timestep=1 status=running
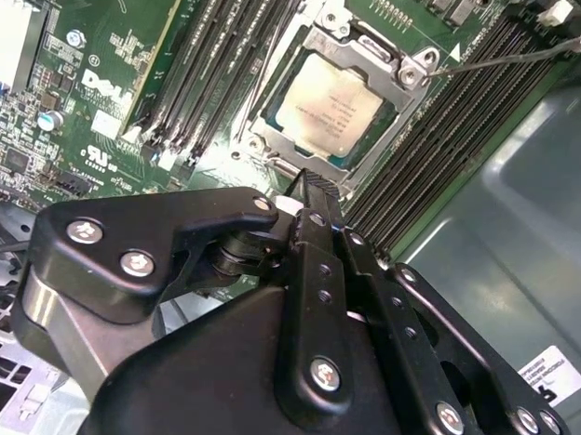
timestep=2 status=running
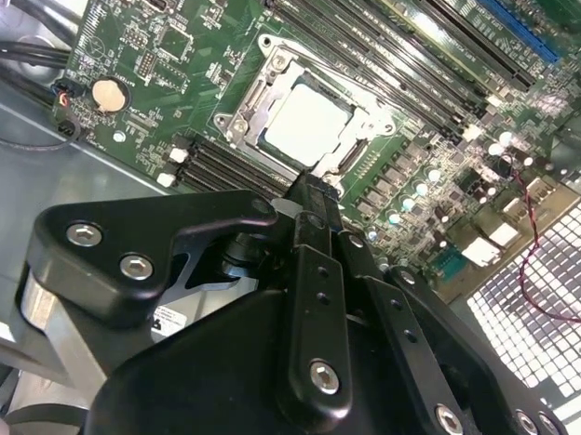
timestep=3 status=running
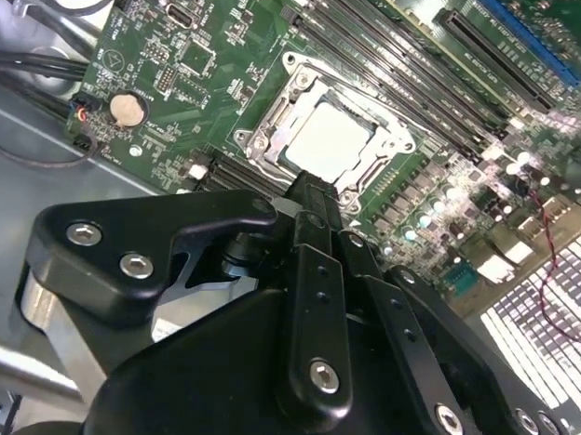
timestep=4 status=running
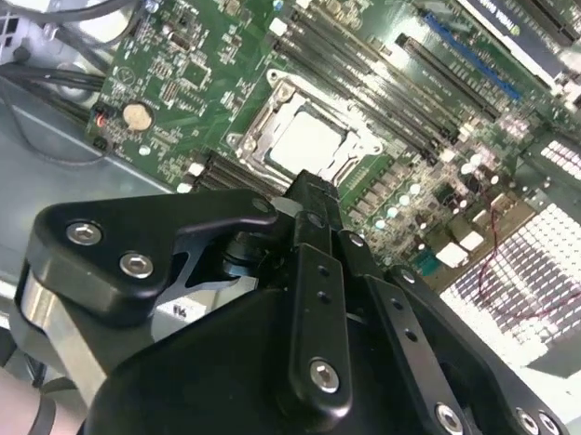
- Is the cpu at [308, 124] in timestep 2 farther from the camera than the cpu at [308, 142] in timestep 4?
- No
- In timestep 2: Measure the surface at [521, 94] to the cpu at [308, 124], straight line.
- 0.138 meters
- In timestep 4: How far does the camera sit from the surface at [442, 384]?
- 0.075 meters
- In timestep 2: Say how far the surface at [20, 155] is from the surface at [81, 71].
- 0.064 meters
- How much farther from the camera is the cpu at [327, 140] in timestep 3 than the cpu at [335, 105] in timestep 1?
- 0.050 meters
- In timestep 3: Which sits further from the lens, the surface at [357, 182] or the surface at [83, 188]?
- The surface at [357, 182]
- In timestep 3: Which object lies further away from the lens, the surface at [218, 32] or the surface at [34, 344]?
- The surface at [218, 32]
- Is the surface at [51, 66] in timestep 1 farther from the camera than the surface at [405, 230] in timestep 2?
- No
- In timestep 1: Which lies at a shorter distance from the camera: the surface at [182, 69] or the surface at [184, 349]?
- The surface at [184, 349]
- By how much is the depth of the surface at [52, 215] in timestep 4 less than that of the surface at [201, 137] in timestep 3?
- 0.165 meters
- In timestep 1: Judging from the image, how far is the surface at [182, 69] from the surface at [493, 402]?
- 0.180 meters
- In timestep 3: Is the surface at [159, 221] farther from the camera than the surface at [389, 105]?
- No
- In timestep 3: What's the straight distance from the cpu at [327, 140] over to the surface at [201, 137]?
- 0.081 meters
